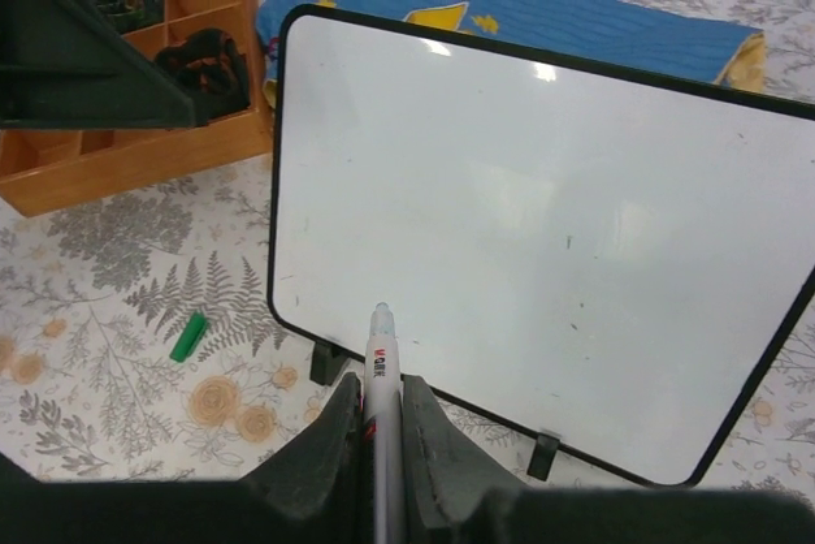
Do you see a white marker anywhere? (Y/N)
Y

At which pixel can you see a green marker cap, and how far away, in inches?
(187, 336), 17.5 inches

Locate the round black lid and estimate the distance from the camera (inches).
no round black lid in view

Find a whiteboard and give the pixel.
(560, 247)

